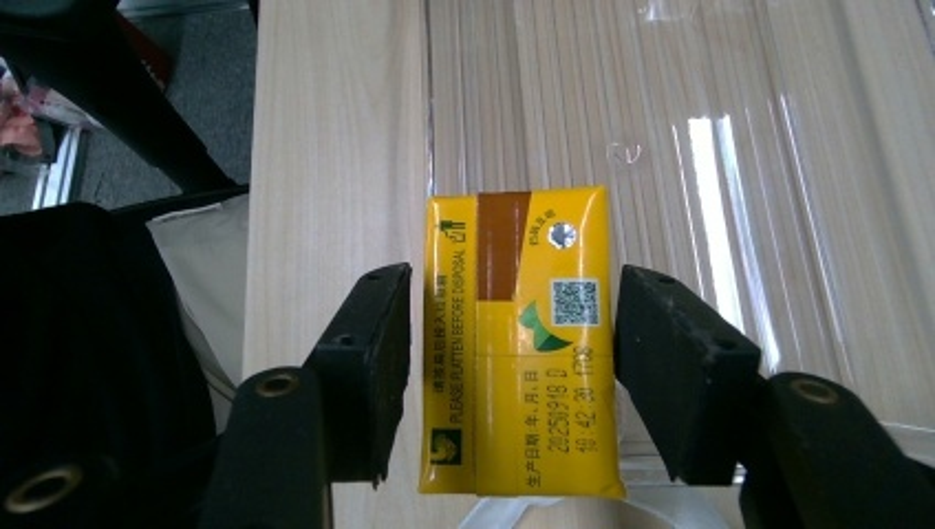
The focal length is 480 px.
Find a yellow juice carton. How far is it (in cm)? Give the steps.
Location: (517, 340)
Edges: (521, 192), (521, 494)
Span in pixels = 494 - 192 = 302 px
Physical span: about 5.1 cm
Distance from the camera = focal length * physical span / span in pixels = 480 * 5.1 / 302 = 8.1 cm
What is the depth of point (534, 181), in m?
0.23
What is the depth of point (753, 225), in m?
0.21
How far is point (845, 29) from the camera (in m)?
0.23
